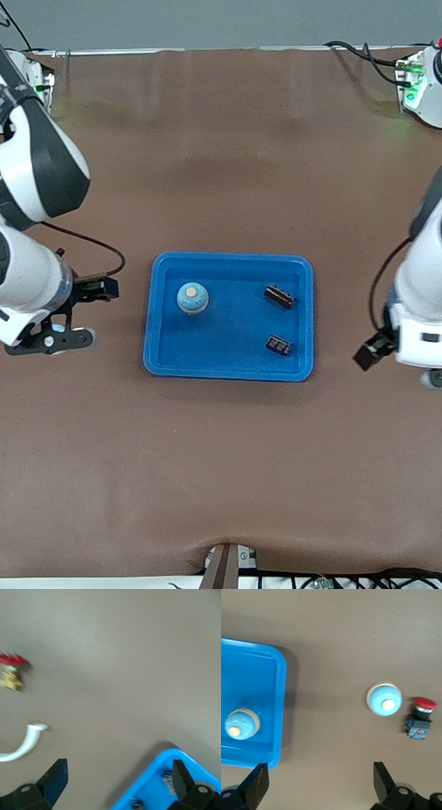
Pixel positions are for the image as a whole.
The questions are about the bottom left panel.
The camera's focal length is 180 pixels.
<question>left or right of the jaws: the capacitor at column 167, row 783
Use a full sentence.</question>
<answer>In this image, the capacitor at column 167, row 783 sits on the gripper's right.</answer>
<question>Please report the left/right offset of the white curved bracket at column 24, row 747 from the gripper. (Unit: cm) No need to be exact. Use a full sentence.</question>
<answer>The arm's lateral step to align the jaws with the white curved bracket at column 24, row 747 is 22 cm to the left.</answer>
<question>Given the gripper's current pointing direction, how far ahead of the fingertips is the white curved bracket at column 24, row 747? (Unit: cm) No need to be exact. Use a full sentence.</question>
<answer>Along where the gripper points, the separation between its tips and the white curved bracket at column 24, row 747 is 22 cm.</answer>
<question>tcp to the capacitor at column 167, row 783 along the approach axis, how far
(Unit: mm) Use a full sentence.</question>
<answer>In the gripper's forward direction, the gap from the tips to the capacitor at column 167, row 783 measures 210 mm.</answer>
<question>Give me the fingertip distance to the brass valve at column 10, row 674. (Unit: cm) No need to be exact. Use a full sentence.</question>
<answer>The straight-line distance between the gripper tips and the brass valve at column 10, row 674 is 34 cm.</answer>
